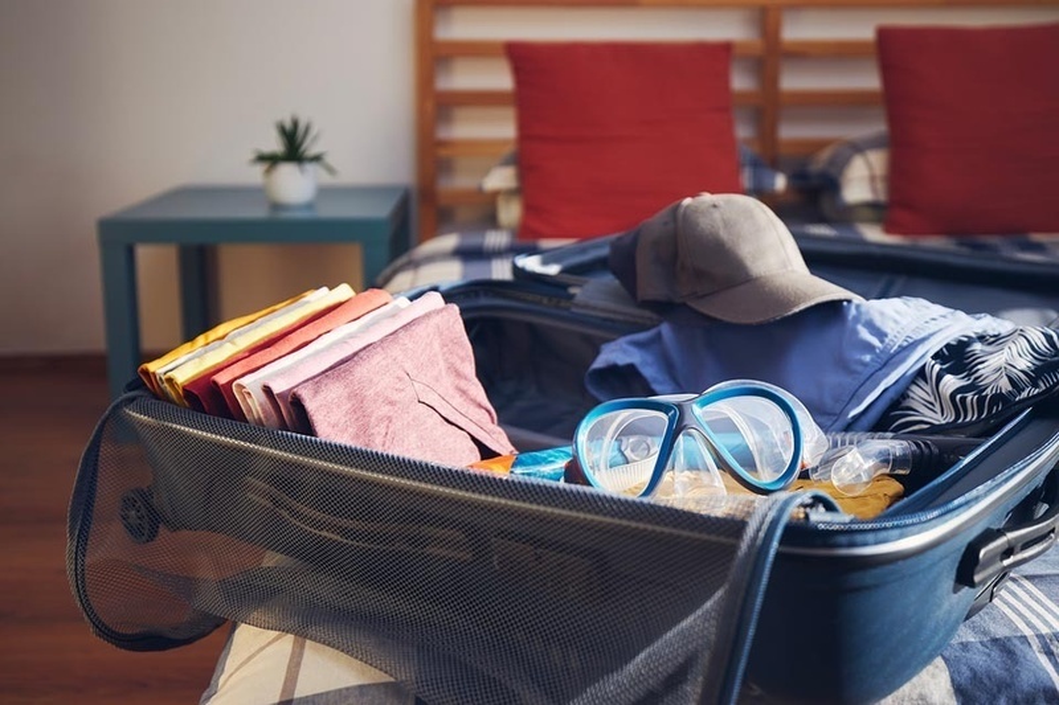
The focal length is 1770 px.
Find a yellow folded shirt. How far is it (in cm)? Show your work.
Pixel: (248, 340)
Opposite edges: (164, 386), (348, 285)
Size in the image = sqrt((348 - 164)^2 + (386 - 285)^2) = 210 px
Actual size: about 19.7 cm
Distance from the camera = focal length * actual size / size in the image = 1770 * 19.7 / 210 = 166.0 cm
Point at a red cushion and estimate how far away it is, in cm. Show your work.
Pixel: (618, 130)
Opposite edges: (520, 159), (730, 98)
Size in the image = sqrt((730 - 520)^2 + (159 - 98)^2) = 219 px
Actual size: about 41.4 cm
Distance from the camera = focal length * actual size / size in the image = 1770 * 41.4 / 219 = 334.6 cm
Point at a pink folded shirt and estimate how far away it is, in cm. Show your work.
Pixel: (408, 397)
Opposite edges: (291, 394), (487, 400)
Size in the image = sqrt((487 - 291)^2 + (400 - 394)^2) = 196 px
Actual size: about 18.3 cm
Distance from the camera = focal length * actual size / size in the image = 1770 * 18.3 / 196 = 165.3 cm
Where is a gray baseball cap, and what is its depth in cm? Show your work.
Pixel: (723, 262)
Opposite edges: (620, 238), (858, 296)
Size in the image = sqrt((858 - 620)^2 + (296 - 238)^2) = 245 px
Actual size: about 27.2 cm
Distance from the camera = focal length * actual size / size in the image = 1770 * 27.2 / 245 = 196.5 cm
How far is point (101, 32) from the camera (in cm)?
380.2
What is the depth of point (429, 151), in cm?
380.7
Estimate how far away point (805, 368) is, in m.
1.81
